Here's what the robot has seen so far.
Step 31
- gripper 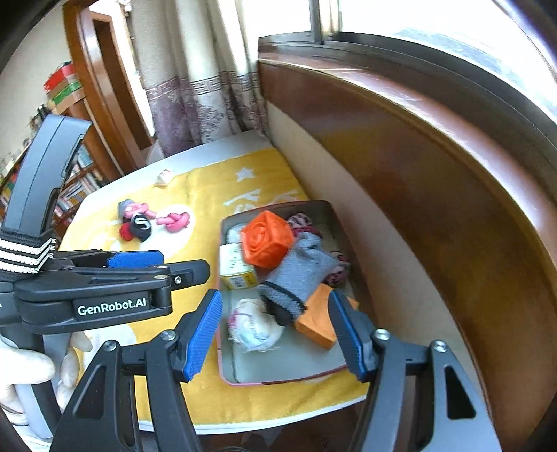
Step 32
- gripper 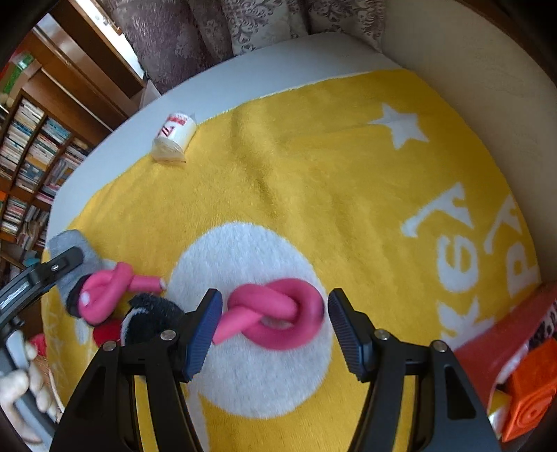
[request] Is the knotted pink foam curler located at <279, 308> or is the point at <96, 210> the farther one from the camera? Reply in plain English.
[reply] The point at <96, 210> lies farther out.
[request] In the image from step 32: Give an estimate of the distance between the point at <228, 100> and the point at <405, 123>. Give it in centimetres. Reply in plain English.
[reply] It's about 20.3 cm.
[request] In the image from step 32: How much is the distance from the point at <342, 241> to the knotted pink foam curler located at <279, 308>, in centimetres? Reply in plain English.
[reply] About 6.3 cm, straight-line.
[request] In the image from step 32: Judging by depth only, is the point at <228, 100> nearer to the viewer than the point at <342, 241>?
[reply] Nope
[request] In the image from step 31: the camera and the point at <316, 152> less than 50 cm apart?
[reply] Yep
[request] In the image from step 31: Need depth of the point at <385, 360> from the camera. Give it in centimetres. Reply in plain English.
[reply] Roughly 5.9 cm.
